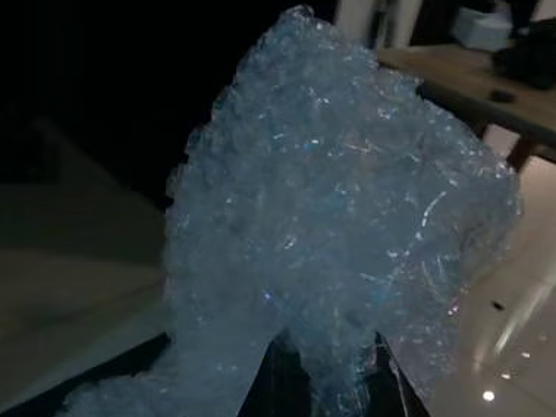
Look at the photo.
Out of pixel 298,303 and pixel 346,46, closest to the camera is pixel 298,303.
The picture puts pixel 261,213 at a depth of 0.122 m.
Pixel 379,240 appears at a camera distance of 0.112 m.
The depth of pixel 251,59 is 0.150 m.
The depth of pixel 323,96 is 0.135 m.
